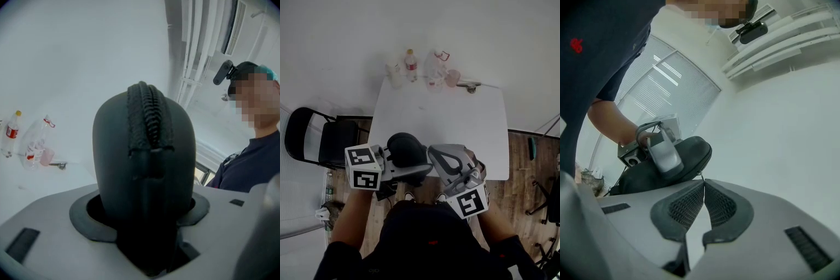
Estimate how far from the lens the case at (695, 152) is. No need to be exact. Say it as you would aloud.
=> One hundred twenty-one millimetres.
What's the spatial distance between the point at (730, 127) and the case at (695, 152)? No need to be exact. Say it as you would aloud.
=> One thousand thirty-five millimetres.
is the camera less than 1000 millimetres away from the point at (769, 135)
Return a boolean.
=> True
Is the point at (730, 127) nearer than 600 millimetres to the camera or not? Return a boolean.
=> False
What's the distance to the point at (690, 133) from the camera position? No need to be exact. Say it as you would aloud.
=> One thousand two hundred eighty-one millimetres.
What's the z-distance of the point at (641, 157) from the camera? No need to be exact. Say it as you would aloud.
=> One hundred forty-six millimetres.
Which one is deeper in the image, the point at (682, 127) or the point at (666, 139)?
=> The point at (682, 127).
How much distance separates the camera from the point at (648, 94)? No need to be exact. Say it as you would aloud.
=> One thousand thirteen millimetres.
